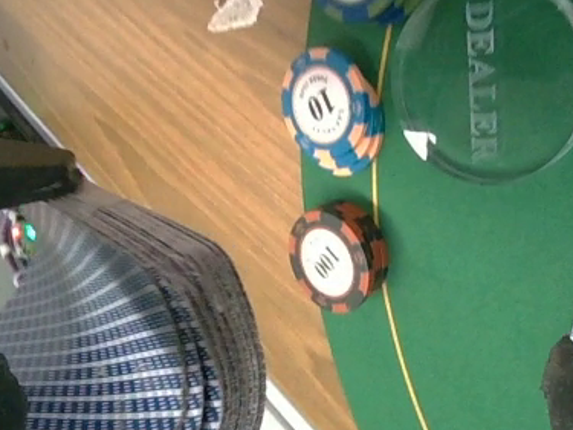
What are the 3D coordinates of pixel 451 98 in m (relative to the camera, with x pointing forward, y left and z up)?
(0.178, -0.050, 0.035)

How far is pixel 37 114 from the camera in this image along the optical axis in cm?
41.9

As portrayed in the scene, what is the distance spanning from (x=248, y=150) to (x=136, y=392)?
0.17m

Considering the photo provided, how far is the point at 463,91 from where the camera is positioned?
175 millimetres

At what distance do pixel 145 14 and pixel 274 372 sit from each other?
0.618 ft

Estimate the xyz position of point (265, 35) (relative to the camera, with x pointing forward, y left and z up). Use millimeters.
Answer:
(240, 9, 73)

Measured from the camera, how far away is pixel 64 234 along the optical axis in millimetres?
116

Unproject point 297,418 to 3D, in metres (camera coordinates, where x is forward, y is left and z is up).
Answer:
(0.291, -0.005, -0.096)

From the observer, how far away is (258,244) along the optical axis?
0.28 m

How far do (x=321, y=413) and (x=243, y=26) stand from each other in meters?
0.17

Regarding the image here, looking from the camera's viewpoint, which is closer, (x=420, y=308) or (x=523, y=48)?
(x=523, y=48)

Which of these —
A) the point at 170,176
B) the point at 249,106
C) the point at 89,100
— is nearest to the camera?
the point at 249,106

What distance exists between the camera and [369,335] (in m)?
0.24

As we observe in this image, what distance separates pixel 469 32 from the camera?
6.64 inches

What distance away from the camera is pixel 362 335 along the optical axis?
0.794ft

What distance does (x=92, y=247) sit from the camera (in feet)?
0.35

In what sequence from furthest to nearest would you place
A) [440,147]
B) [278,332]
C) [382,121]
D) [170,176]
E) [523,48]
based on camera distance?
[170,176] > [278,332] > [382,121] > [440,147] > [523,48]

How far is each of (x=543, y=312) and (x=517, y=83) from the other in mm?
71

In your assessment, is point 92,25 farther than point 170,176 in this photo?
Yes

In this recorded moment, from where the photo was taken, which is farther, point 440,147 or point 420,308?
point 420,308

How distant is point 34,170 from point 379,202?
133 millimetres

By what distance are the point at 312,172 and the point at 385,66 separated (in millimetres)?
55

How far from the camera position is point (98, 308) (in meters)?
0.11
